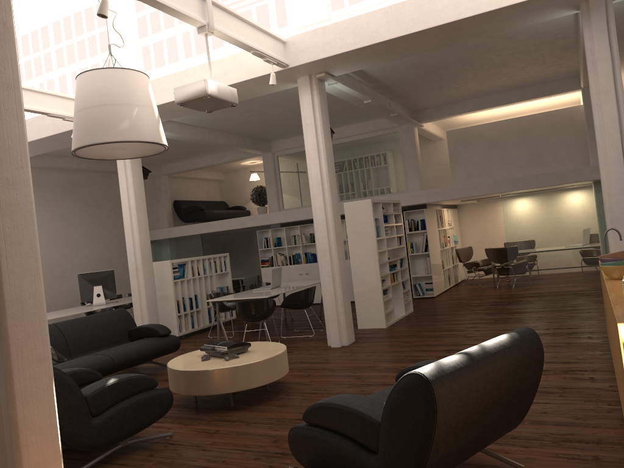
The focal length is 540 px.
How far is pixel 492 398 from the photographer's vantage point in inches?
143

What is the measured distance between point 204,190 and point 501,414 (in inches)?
784

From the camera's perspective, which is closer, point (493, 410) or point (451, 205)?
point (493, 410)

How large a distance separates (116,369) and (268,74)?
5.52m

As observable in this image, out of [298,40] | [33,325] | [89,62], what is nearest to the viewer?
[33,325]

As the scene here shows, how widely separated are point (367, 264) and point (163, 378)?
4.71 meters

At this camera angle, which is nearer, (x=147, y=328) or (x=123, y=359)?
(x=123, y=359)

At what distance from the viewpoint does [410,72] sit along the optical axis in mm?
11638

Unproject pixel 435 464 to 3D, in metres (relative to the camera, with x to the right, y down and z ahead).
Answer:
(0.77, 1.44, 3.36)

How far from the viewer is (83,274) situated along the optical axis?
549 inches

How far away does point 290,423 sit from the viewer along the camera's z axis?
19.7 feet

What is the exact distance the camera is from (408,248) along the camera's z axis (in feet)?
50.2

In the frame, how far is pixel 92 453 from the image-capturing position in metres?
5.76

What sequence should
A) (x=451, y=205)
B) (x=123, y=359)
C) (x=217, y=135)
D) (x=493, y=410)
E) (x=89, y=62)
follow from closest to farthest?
(x=493, y=410), (x=123, y=359), (x=89, y=62), (x=217, y=135), (x=451, y=205)

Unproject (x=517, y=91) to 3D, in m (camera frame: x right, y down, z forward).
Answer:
(5.42, -3.76, 14.28)

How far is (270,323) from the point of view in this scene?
45.4 feet

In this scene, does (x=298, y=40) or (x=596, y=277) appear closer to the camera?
(x=298, y=40)

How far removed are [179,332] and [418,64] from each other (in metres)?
8.03

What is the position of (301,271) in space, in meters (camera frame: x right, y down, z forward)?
(-0.33, 1.17, 16.86)

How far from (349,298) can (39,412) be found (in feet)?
21.2

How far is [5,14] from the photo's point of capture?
4.47 m

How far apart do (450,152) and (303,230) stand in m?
5.05

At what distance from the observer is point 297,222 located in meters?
17.4
